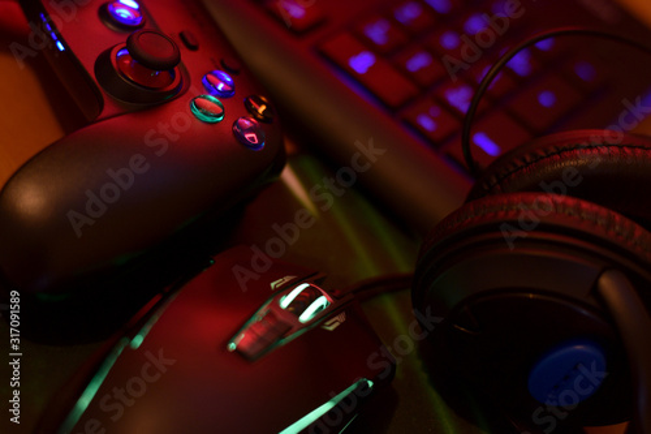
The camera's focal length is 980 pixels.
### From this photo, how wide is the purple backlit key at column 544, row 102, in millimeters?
16 mm

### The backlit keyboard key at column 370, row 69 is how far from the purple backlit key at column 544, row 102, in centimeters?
6.5 cm

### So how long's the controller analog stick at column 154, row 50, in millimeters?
17 mm

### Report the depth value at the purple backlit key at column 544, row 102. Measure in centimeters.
35.4 cm

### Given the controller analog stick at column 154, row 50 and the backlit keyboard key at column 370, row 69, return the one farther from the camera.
The backlit keyboard key

